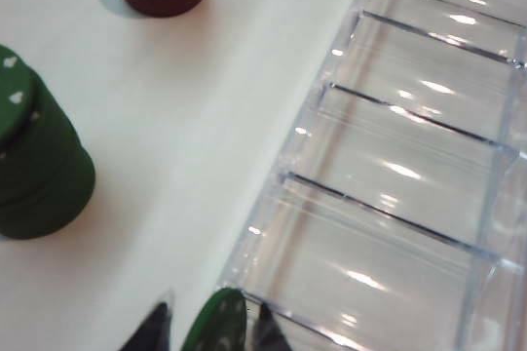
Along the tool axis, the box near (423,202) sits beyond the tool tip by 6.4 cm.
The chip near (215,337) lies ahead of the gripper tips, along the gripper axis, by 0.6 cm.
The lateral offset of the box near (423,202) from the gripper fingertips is 6.8 cm to the right.
